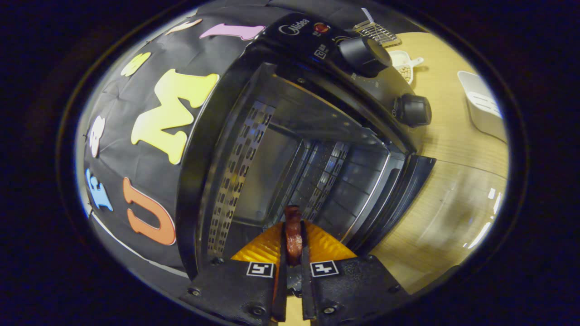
(1) Need depth of the spot at pixel (313, 84) from the camera. Measure in inches. No need to be exact.
Solution: around 3 inches
(2) Need depth of the spot at pixel (396, 239) from the camera. Measure in inches. No need to be exact.
Solution: around 4 inches
(3) Need depth of the spot at pixel (367, 113) from the camera. Measure in inches. No need to be exact.
Solution: around 3 inches
(4) Need depth of the spot at pixel (272, 131) from the camera. Measure in inches. No need to be exact.
Solution: around 11 inches
(5) Need depth of the spot at pixel (397, 255) from the camera. Measure in inches. No need to be exact.
Solution: around 4 inches
